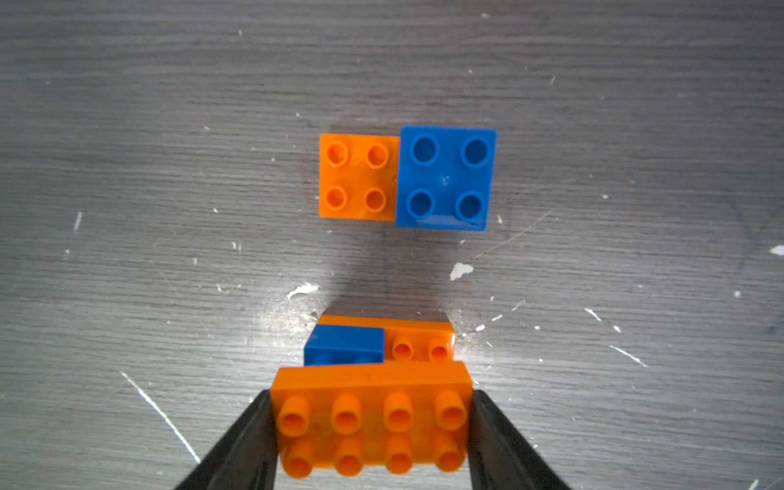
How far to the side of the end effector does the square blue brick at 446,178 lie, in cm?
2.1 centimetres right
How far to the side of the end effector does the square orange plate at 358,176 lie, in cm?
1.0 centimetres left
How far to the side of the end effector does the oblong orange lego brick at 370,417 lie, in cm?
0.3 centimetres left
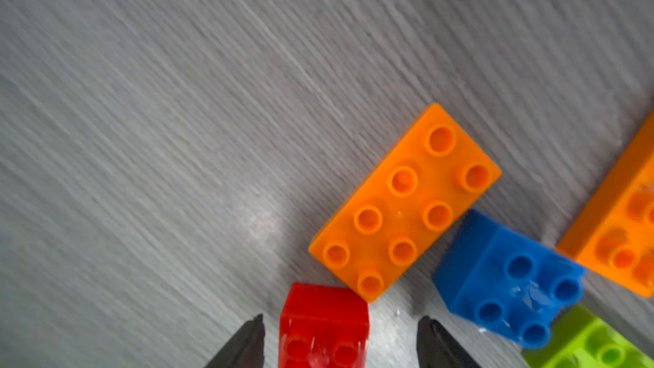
How far to the side of the end effector does the small red brick lie, in cm?
0.5 centimetres left
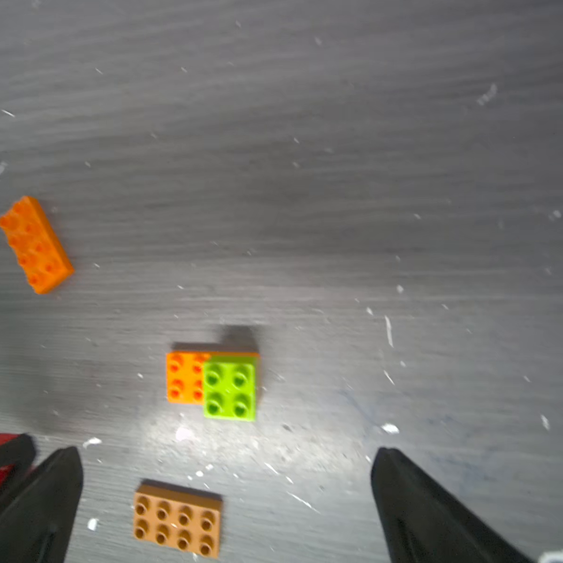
How far to the side of the end effector does the green square brick at 231,387 lie, in cm?
0.5 centimetres left
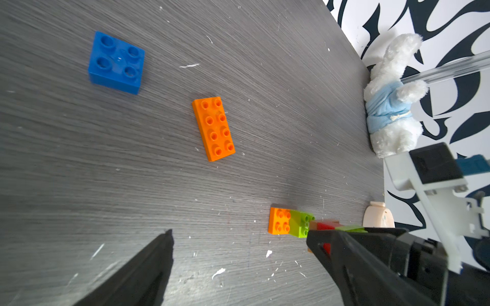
How far to the side of the end effector does the blue square brick at 116,62 lie, in cm?
10.1 centimetres left
